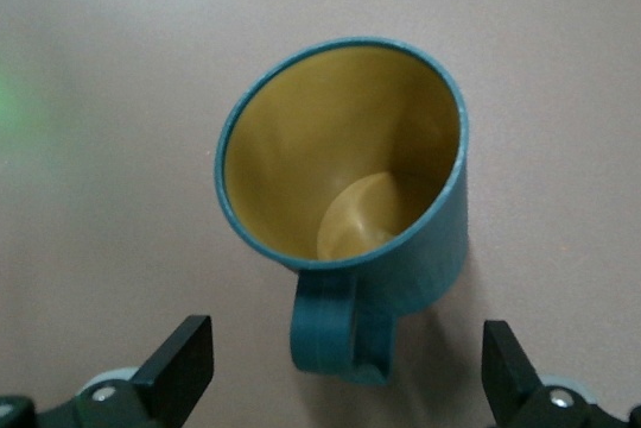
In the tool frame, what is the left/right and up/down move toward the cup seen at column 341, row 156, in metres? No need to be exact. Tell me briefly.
Move 0.01 meters left and 0.06 meters up.
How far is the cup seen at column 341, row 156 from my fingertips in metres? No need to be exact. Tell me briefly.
0.09 meters from the fingertips.
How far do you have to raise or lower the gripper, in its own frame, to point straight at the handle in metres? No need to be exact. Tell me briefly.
Should be 0.02 meters up.
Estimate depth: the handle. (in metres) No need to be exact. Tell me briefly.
Depth: 0.13 meters.
